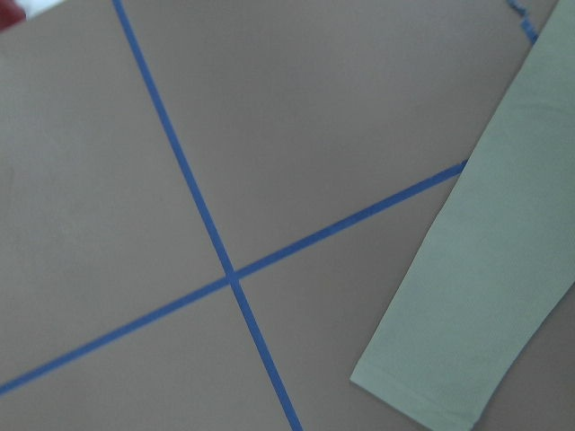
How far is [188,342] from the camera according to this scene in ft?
1.381

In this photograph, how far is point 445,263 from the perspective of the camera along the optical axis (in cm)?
41.1

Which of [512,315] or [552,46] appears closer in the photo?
[512,315]

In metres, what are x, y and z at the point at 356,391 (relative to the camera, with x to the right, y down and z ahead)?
(0.065, 0.166, 0.399)

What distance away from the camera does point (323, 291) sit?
1.369 feet

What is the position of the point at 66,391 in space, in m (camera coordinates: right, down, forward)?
(-0.227, 0.179, 0.427)

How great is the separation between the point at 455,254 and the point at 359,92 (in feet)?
0.637

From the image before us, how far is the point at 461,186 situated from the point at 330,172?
132mm

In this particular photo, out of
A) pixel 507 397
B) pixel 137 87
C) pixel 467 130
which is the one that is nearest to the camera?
pixel 507 397

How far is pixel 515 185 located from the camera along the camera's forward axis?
1.361ft

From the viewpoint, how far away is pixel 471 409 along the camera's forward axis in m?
0.388

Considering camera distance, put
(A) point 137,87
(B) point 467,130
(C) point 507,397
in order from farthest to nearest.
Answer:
1. (A) point 137,87
2. (B) point 467,130
3. (C) point 507,397

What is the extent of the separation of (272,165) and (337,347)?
19.6 centimetres

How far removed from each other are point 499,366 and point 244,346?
0.795 feet

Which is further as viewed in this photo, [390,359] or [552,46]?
[552,46]

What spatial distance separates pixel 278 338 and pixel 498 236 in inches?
9.37

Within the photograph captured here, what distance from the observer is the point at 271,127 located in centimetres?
44.9

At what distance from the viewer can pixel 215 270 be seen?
429mm

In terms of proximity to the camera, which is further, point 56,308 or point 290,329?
point 56,308

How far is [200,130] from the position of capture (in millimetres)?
457

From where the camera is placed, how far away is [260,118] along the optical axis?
0.452 metres

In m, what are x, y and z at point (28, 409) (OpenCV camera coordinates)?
(-0.268, 0.198, 0.429)

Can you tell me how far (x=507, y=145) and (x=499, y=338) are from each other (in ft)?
0.626
